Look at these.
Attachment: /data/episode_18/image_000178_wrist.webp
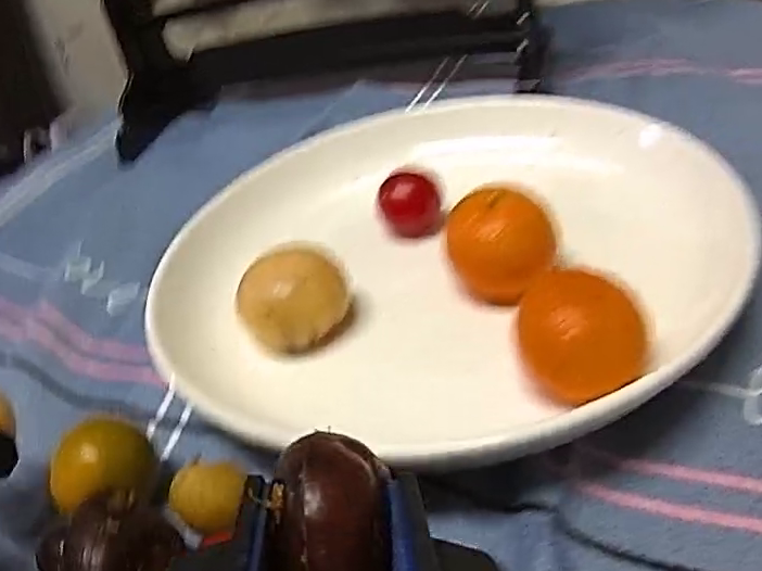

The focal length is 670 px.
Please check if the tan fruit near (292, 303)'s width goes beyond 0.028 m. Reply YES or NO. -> YES
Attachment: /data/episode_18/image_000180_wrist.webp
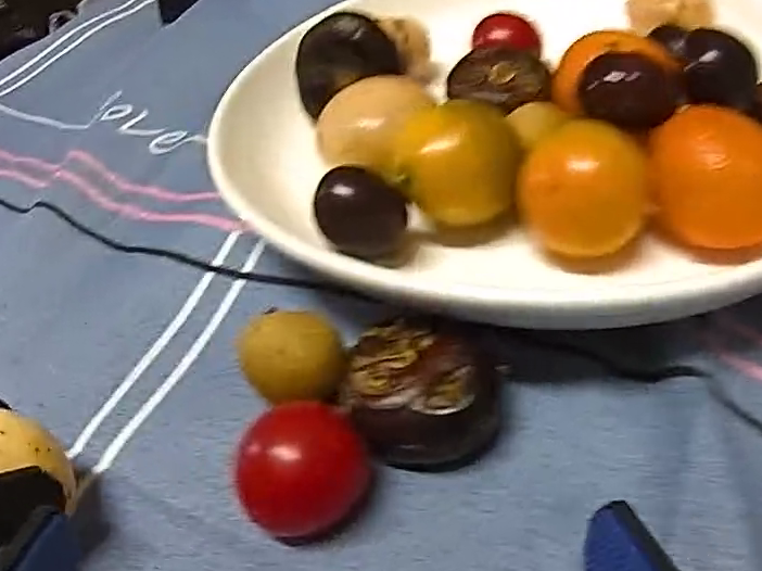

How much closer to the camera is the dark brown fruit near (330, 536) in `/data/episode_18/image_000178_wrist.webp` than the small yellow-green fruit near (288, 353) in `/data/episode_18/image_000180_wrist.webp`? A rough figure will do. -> 0.06 m
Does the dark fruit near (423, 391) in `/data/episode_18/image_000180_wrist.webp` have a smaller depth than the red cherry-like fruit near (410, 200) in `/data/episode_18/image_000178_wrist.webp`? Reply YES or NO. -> YES
